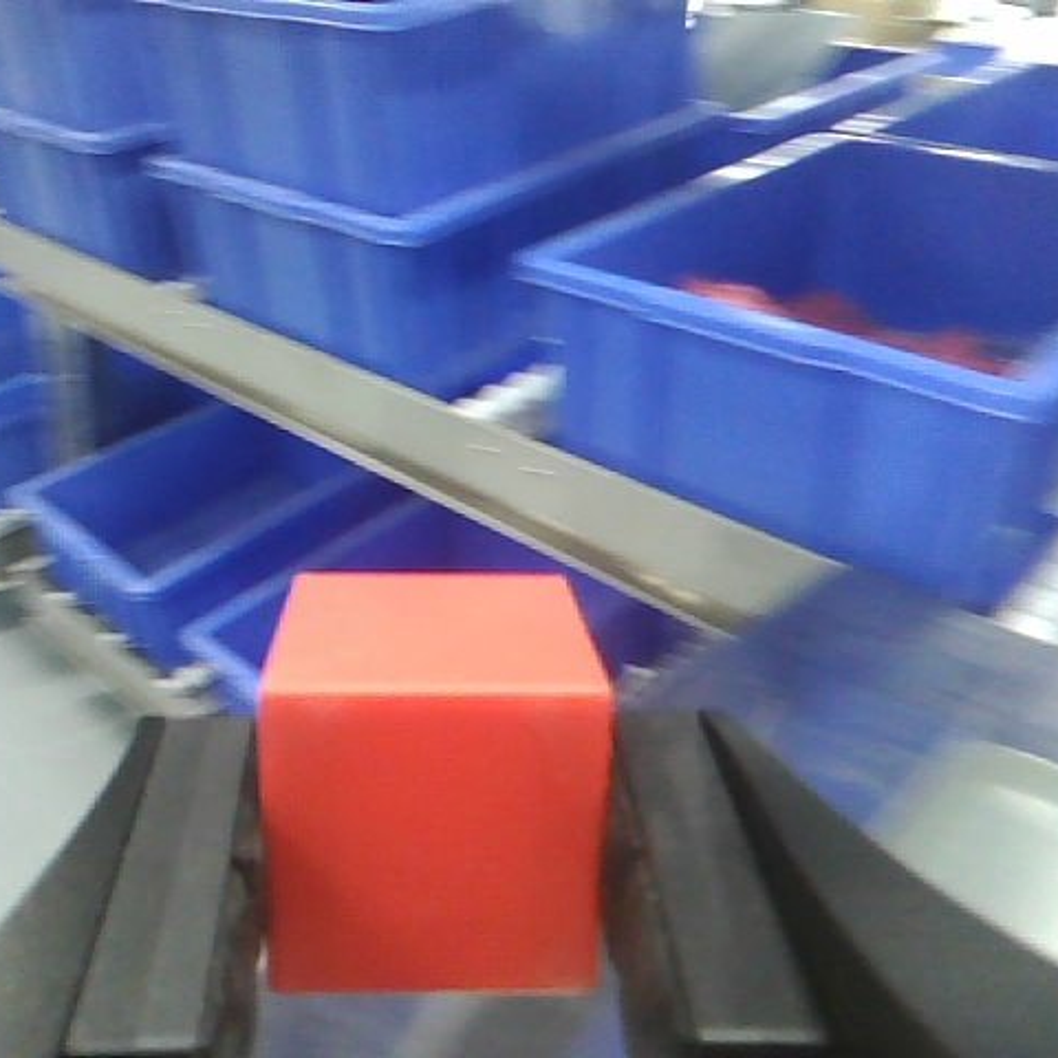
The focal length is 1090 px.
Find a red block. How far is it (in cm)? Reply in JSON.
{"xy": [430, 772], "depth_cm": 10.8}
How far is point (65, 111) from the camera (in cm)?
116.9
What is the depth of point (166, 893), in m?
0.090
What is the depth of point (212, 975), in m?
0.082
